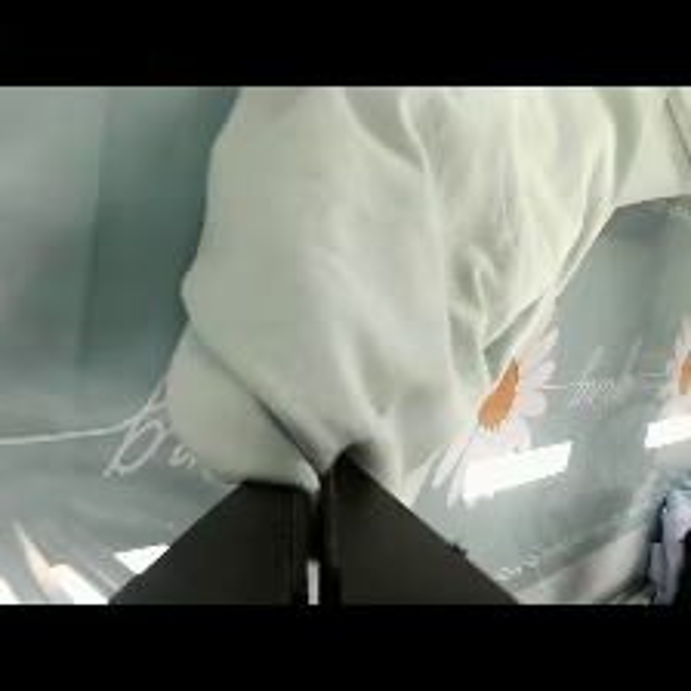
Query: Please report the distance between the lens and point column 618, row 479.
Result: about 544 millimeters
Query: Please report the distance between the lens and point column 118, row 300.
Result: about 200 millimeters
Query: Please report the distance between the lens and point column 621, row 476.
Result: about 547 millimeters
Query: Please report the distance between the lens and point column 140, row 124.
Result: about 192 millimeters
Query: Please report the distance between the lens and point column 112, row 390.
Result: about 205 millimeters
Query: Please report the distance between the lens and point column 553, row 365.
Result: about 414 millimeters
